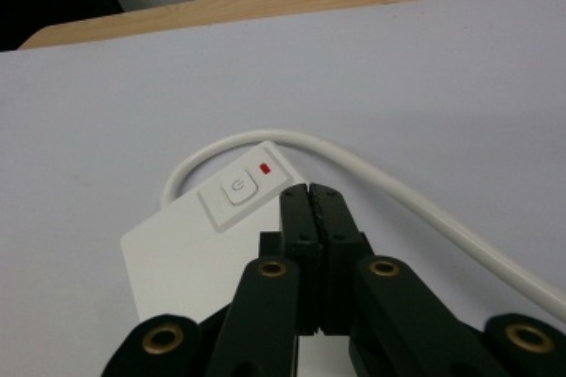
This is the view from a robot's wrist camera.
The z-distance from the camera to the power button is 150 millimeters.
Measured across, the power button comes to 13 millimeters.
